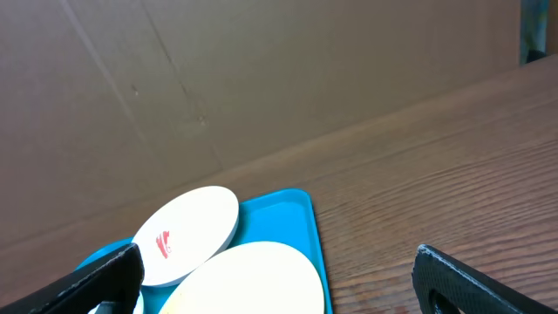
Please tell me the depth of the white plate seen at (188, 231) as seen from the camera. 46.1 cm, roughly.
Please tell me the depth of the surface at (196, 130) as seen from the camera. 62.7 cm, roughly.
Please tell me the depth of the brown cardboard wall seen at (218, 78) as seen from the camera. 58.1 cm, roughly.
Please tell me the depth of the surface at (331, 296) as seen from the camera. 27.9 cm, roughly.
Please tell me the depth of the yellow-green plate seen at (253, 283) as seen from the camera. 32.5 cm, roughly.
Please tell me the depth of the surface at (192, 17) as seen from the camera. 53.2 cm, roughly.
